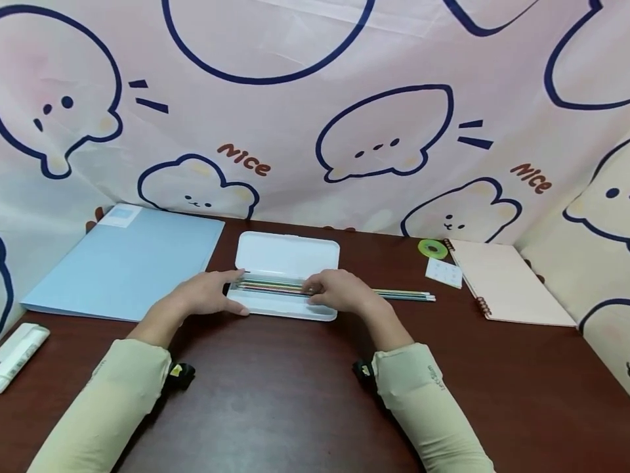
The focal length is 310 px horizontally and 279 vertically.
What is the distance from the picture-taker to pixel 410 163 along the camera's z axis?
68.3 cm

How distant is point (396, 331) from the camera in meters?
0.45

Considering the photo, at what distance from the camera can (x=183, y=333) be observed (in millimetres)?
497

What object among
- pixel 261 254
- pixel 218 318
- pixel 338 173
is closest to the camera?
pixel 218 318

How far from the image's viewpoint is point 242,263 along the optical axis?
1.994 ft

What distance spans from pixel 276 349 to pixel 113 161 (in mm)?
515

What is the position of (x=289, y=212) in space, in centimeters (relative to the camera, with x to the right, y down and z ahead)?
(-6.0, -6.2, 72.9)

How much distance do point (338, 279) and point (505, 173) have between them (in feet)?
1.50

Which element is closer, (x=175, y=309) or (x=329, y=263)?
(x=175, y=309)

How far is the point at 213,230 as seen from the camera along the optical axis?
27.31 inches

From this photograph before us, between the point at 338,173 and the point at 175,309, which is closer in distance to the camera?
the point at 175,309

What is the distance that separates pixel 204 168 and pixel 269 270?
0.848 ft

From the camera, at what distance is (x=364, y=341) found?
0.53m

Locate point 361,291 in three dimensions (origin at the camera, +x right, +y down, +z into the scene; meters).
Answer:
(0.071, 0.095, 0.490)

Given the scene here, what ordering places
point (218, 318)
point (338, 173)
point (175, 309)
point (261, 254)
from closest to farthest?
point (175, 309) → point (218, 318) → point (261, 254) → point (338, 173)

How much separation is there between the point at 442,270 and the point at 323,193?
1.082ft

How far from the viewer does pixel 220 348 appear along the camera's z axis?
1.567ft

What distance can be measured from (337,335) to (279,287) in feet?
0.48

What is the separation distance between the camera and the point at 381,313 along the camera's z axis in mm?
460

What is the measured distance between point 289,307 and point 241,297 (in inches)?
3.51

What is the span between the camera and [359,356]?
506 mm

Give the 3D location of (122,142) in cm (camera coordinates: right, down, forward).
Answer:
(-37.3, -20.3, 58.9)
